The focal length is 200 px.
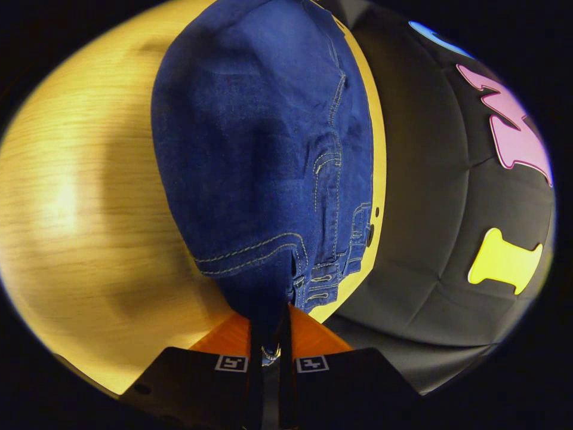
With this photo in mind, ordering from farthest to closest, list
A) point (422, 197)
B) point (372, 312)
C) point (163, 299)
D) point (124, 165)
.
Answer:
point (372, 312) → point (422, 197) → point (163, 299) → point (124, 165)

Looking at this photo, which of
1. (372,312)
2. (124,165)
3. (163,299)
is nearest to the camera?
(124,165)

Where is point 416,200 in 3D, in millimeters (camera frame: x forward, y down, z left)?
(416, -45, -341)

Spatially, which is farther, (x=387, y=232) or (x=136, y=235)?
(x=387, y=232)

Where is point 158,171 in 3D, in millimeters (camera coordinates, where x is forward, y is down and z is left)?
(76, -25, 62)

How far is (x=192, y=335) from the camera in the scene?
96 mm

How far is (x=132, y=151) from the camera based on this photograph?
6.3 cm

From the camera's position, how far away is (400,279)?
1.507ft

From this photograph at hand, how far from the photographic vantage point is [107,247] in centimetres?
5.9

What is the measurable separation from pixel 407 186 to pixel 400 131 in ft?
0.57

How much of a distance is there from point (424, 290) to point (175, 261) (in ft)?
1.94

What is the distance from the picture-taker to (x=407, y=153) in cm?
40.9

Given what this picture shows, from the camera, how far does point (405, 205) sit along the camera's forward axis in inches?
17.41

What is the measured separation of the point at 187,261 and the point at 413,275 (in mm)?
560

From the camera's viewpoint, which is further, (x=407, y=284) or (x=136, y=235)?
(x=407, y=284)

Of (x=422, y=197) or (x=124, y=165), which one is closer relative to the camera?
(x=124, y=165)

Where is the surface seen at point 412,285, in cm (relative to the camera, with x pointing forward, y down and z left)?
(42.9, 22.5, -36.9)

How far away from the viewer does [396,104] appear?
1.260ft

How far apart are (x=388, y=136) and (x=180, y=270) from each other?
566 millimetres

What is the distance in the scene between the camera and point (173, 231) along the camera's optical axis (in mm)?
87

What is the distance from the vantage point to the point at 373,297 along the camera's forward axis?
529mm

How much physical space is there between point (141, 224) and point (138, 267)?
0.085 feet
